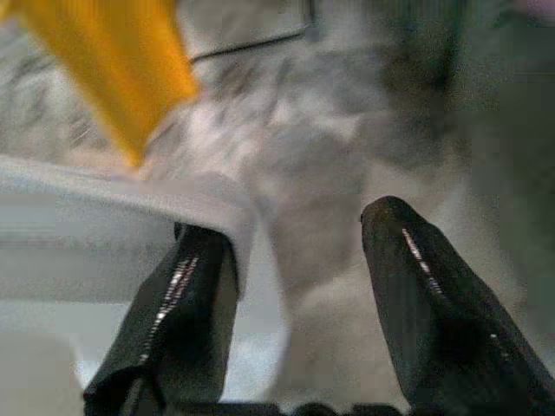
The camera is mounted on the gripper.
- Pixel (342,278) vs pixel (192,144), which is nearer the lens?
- Pixel (342,278)
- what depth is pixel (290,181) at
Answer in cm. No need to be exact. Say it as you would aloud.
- Ninety-one centimetres
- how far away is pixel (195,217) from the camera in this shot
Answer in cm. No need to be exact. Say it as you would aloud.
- Seven centimetres
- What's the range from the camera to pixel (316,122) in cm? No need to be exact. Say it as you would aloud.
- Ninety-eight centimetres
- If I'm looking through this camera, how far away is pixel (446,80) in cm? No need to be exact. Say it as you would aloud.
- Ninety centimetres
